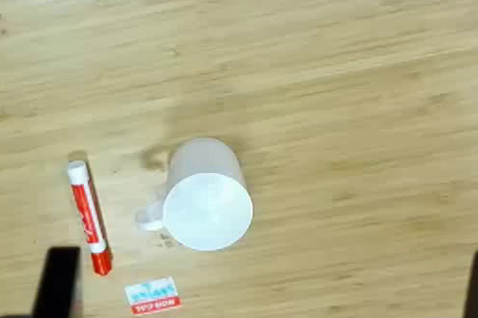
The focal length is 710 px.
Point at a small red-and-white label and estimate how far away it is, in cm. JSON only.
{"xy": [154, 296], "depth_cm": 72.6}
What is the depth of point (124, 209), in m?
0.675
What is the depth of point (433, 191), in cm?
65.2
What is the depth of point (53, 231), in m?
0.690
